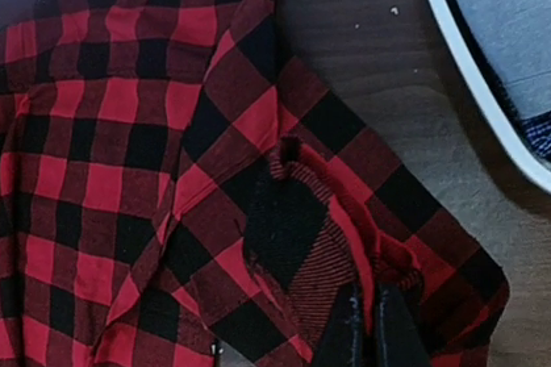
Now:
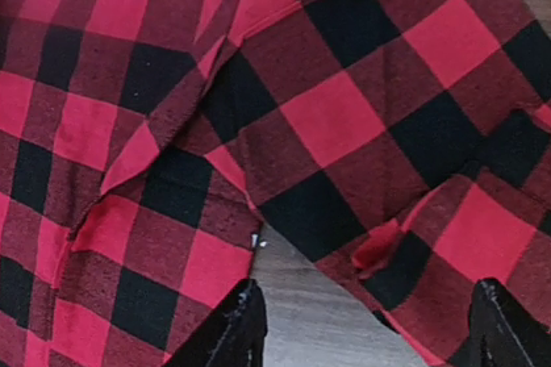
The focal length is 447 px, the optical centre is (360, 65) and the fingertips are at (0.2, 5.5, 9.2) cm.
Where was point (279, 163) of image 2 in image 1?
[220, 296]
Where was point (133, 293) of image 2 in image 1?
out of view
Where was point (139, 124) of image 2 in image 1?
[127, 274]
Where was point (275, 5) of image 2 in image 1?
[200, 187]
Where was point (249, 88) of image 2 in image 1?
[192, 247]
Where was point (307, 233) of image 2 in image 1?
[246, 343]
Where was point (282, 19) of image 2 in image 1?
[205, 197]
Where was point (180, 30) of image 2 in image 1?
[147, 203]
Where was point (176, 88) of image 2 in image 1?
[145, 250]
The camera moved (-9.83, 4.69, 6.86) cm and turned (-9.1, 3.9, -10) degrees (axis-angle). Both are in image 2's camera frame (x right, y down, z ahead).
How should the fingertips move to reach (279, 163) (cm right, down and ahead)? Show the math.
Same point in image 1: (220, 296)
Lens distortion: too large to triangulate
Estimated depth ≈ 21.6 cm
Right of the camera ≈ -4.0 cm
Down from the camera ≈ 4.9 cm
From the fingertips = (right, down, depth) - fingertips = (-4.0, 4.9, 21.6) - (0.2, 5.5, 9.2) = (-4.2, -0.6, 12.4) cm
Between the fingers? no
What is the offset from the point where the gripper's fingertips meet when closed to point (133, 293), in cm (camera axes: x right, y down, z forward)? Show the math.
Same point in image 1: out of view, so can't triangulate
Estimated depth ≈ 20.4 cm
Right of the camera ≈ -12.6 cm
Down from the camera ≈ 12.7 cm
From the fingertips = (right, down, depth) - fingertips = (-12.6, 12.7, 20.4) - (0.2, 5.5, 9.2) = (-12.8, 7.2, 11.2) cm
Between the fingers? no
